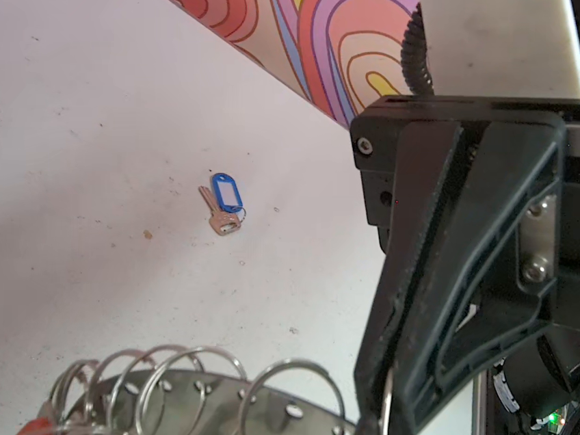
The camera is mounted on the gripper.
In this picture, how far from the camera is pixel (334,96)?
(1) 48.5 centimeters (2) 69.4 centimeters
(2)
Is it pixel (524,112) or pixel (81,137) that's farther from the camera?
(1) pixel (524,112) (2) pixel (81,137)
(2)
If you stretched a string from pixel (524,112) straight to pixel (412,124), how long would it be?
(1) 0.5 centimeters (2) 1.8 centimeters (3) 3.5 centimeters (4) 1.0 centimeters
(3)
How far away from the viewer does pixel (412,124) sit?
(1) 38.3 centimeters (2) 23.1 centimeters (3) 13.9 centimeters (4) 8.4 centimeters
(3)
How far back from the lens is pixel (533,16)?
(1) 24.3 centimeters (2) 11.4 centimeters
(2)
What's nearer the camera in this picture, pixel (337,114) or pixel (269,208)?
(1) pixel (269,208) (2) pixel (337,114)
(1)
